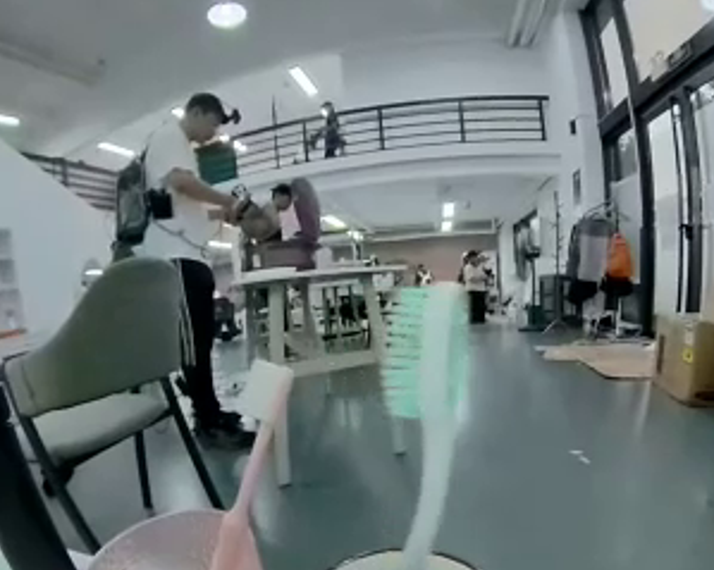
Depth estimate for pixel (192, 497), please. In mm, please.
around 1155 mm
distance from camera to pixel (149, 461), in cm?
around 151 cm
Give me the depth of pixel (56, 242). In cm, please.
around 400 cm
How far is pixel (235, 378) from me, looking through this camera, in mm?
around 3280 mm
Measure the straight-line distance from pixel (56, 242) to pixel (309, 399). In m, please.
around 4.06 m
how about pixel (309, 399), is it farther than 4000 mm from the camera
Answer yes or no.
no
